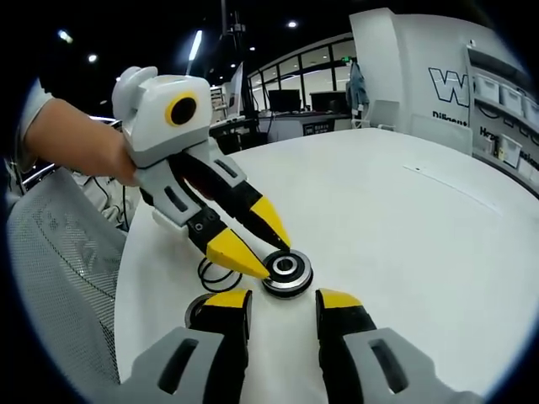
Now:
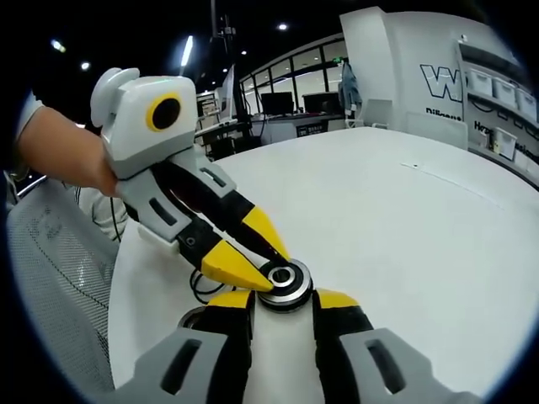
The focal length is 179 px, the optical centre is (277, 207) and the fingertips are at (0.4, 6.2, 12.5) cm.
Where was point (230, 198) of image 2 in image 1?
[240, 188]
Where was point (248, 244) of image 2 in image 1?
[255, 230]
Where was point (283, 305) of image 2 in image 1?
[285, 291]
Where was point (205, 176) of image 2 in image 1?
[218, 167]
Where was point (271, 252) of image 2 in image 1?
[275, 238]
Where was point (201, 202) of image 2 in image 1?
[213, 190]
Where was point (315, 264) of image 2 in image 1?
[316, 258]
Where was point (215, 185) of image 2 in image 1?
[227, 176]
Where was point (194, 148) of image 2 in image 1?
[208, 142]
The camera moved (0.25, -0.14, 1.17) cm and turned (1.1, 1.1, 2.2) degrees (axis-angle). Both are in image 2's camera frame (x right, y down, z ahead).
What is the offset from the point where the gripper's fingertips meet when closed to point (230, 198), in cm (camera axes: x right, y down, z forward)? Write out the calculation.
In image 1: (240, 188)
Lens distortion: small
With the camera's turn undone = (240, 188) rotated by (-1.1, -1.1, -2.2) degrees = (236, 193)
Disparity in x = 236 - 230 = 6 px, too small to triangulate
Depth ≈ 13.4 cm
Right of the camera = (x - centre x) · depth / focal length = (230 - 277) · 13.4 / 179 = -3.5 cm
Down from the camera = (y - centre y) · depth / focal length = (198 - 207) · 13.4 / 179 = -0.7 cm
From the fingertips = (right, down, depth) - fingertips = (-3.5, -0.7, 13.4) - (0.4, 6.2, 12.5) = (-3.9, -6.9, 0.9) cm
Between the fingers? no
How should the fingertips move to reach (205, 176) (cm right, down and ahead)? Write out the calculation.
In image 1: (218, 167)
Lens distortion: small
With the camera's turn undone = (218, 167) rotated by (-1.1, -1.1, -2.2) degrees = (213, 173)
Disparity in x = 213 - 205 = 8 px, too small to triangulate
Depth ≈ 13.6 cm
Right of the camera ≈ -5.9 cm
Down from the camera ≈ -2.5 cm
From the fingertips = (right, down, depth) - fingertips = (-5.9, -2.5, 13.6) - (0.4, 6.2, 12.5) = (-6.3, -8.7, 1.1) cm
Between the fingers? no
